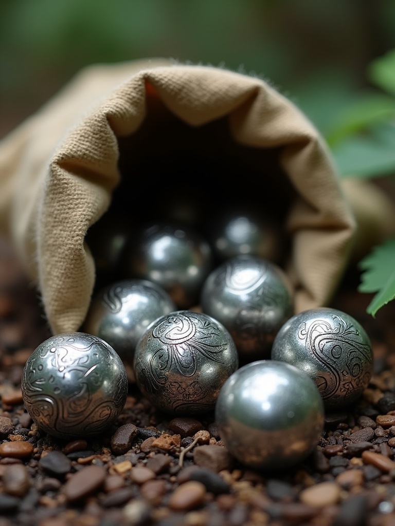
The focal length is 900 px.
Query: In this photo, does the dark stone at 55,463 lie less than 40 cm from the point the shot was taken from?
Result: Yep.
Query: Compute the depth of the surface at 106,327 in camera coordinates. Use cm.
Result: 33.5
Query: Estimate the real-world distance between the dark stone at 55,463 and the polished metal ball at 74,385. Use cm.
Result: 2.5
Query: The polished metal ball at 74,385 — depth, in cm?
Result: 29.1
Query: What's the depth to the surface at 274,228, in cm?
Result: 39.2
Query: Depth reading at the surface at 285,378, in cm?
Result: 27.9
